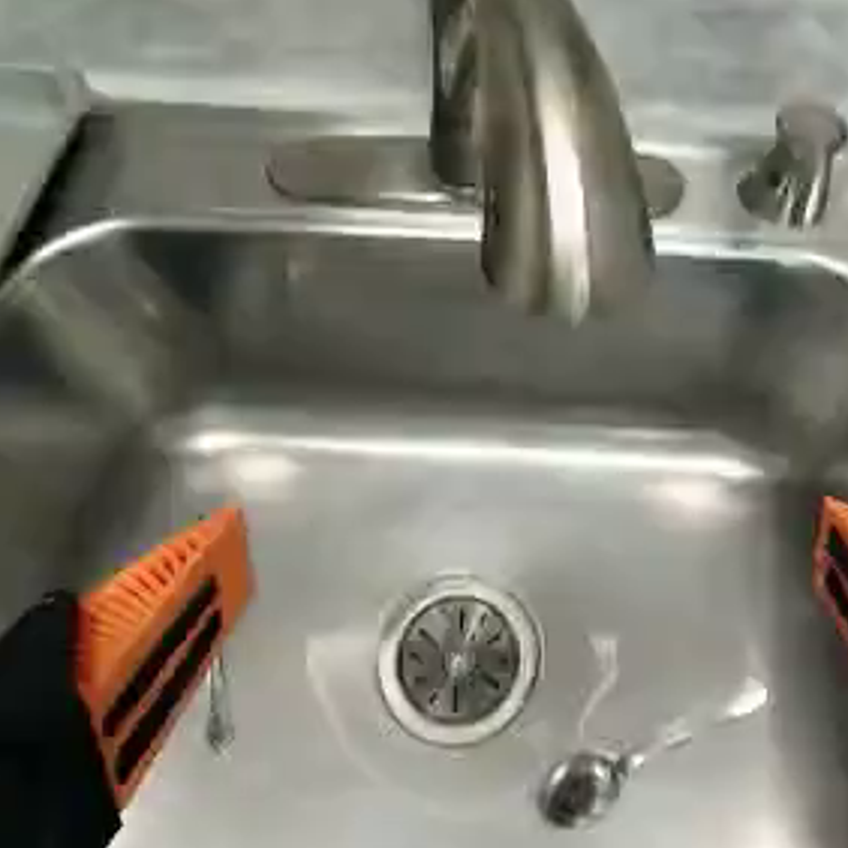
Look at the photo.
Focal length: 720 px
To grasp the drain at pixel (461, 645), the gripper must open about 0.107 m.
The camera sees the drain at pixel (461, 645) at a depth of 0.502 m.
